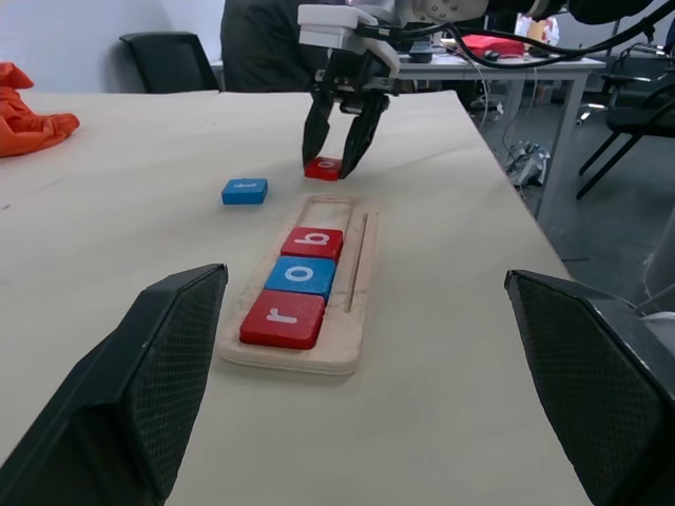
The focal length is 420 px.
Question: I want to know how far the spot at (367,384) is from the camera. Answer in centimeters.
Answer: 15.9 centimeters

Question: The spot at (375,384) and the spot at (200,314): which of them is farther from the lens?
Answer: the spot at (375,384)

Question: The spot at (351,259) is how far from the camera, in centimeters?
Answer: 22.4 centimeters

Question: Let me know the depth of the spot at (161,405). Answer in centimeters.
Answer: 6.6 centimeters

Question: Which is farther from the spot the photo was taken from, the spot at (168,454) or the spot at (353,271)?
Answer: the spot at (353,271)

Question: How distant is the spot at (168,454) from the spot at (353,271), in centimeters?
Answer: 15.3 centimeters

